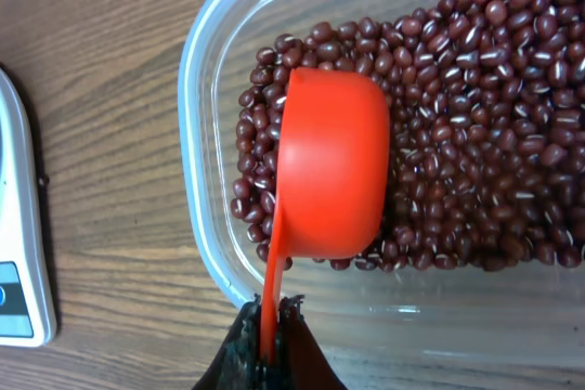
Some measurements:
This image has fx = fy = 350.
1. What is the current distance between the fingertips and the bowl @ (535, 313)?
11.1 centimeters in a straight line.
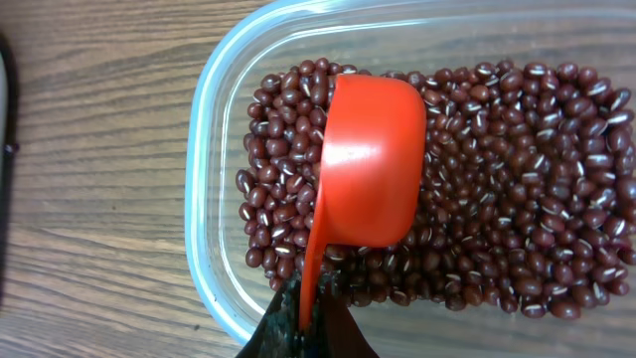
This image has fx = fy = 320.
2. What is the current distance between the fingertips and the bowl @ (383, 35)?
13.6 centimeters in a straight line.
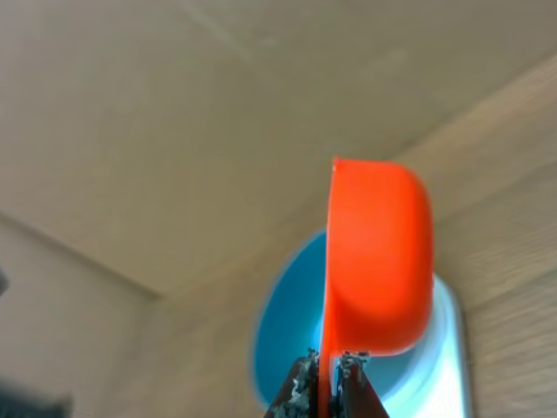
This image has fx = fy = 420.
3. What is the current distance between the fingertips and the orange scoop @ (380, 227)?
3.7 centimeters in a straight line.
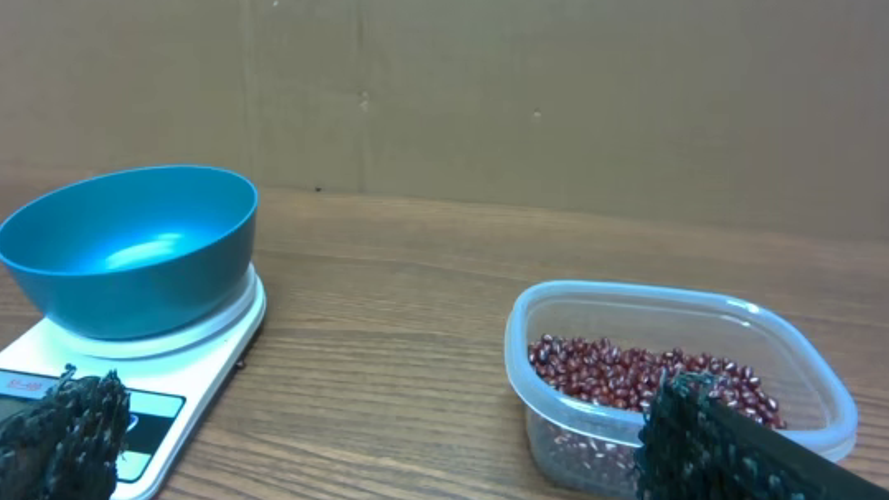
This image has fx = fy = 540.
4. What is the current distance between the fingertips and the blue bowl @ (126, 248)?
40.1 centimeters in a straight line.
